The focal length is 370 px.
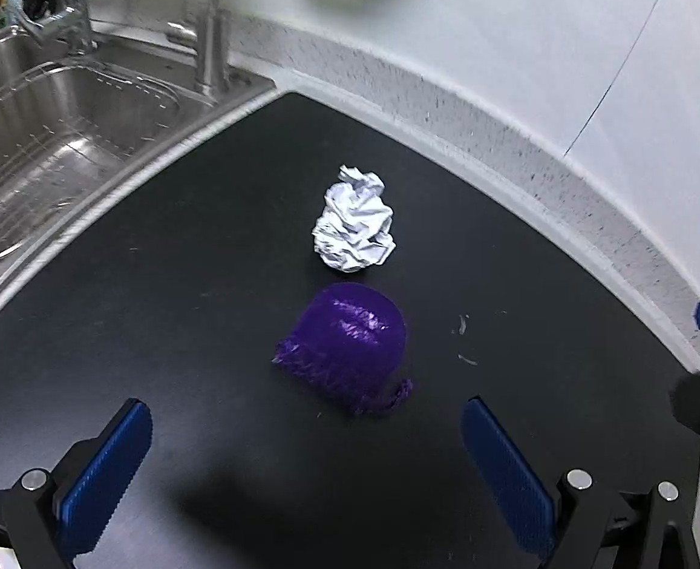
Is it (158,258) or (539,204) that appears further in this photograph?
(539,204)

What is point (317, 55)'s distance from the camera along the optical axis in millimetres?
371

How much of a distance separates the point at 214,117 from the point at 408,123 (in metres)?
0.21

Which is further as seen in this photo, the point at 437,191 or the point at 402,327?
the point at 437,191

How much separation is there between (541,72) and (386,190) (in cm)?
20.5

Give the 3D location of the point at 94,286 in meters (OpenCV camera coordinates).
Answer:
(-0.159, 0.000, 0.193)

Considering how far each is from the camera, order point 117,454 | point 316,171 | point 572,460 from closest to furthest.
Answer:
1. point 117,454
2. point 572,460
3. point 316,171

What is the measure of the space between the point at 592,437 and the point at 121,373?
0.33 meters

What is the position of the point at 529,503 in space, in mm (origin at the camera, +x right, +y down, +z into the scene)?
(44, 50, 69)

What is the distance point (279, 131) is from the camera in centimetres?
31.9

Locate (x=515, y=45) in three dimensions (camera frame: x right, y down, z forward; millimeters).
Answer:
(166, -227, 278)

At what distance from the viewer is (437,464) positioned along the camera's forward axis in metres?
0.19

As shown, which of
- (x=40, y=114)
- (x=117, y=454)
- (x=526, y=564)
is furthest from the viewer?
(x=40, y=114)

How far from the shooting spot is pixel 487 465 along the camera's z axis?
9.3 centimetres

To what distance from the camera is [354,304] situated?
230 millimetres

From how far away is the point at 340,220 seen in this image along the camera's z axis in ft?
0.72

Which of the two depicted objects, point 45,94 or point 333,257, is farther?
point 45,94

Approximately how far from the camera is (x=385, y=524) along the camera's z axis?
0.17 meters

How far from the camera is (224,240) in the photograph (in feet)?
0.78

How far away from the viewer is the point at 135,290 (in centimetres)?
20.1

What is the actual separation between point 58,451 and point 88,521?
4.97 inches

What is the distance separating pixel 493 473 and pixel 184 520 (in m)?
0.14

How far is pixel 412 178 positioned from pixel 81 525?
0.33 metres
